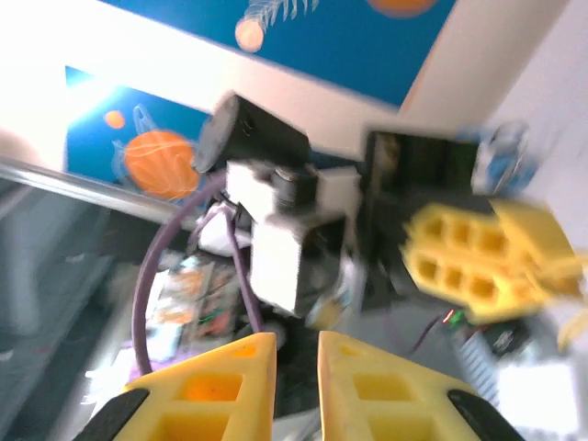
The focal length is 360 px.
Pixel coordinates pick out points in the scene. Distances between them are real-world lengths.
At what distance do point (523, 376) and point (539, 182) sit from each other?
0.246m

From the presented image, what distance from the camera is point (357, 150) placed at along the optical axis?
0.740 m

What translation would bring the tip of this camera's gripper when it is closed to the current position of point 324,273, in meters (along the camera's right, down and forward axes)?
(0.013, -0.010, 0.066)

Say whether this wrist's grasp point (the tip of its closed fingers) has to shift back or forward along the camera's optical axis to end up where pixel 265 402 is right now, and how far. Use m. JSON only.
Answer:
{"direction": "back", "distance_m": 0.027}

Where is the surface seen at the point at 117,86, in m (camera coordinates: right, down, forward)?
(-0.325, -0.249, 0.666)

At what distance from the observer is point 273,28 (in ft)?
1.994

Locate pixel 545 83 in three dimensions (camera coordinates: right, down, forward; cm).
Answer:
(35.7, -19.4, 50.5)

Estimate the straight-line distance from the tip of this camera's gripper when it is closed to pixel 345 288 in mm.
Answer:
113

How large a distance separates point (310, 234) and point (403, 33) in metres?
0.595

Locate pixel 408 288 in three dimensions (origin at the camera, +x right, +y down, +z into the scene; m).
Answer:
(0.054, 0.032, 0.169)

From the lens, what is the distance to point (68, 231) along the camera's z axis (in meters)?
4.569

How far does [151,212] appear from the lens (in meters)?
0.813

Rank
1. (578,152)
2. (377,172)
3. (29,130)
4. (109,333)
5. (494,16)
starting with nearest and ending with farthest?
(377,172)
(578,152)
(494,16)
(29,130)
(109,333)

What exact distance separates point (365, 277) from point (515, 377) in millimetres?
337

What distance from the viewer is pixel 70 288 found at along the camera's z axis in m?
4.805

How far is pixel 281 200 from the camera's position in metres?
0.149

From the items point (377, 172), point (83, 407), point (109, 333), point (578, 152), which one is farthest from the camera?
point (109, 333)

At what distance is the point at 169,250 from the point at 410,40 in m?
0.742

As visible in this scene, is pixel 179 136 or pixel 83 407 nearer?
pixel 179 136

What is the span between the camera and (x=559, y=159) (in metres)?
0.452

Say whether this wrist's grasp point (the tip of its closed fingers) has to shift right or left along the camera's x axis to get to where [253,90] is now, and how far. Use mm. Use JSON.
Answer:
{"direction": "left", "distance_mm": 74}

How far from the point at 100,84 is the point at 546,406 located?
0.814 m

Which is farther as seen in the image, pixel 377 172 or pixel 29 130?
pixel 29 130

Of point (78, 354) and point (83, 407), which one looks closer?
point (83, 407)

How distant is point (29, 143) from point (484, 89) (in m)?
0.906

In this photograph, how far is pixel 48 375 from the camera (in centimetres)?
418.7

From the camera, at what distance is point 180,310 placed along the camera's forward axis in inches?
149.41
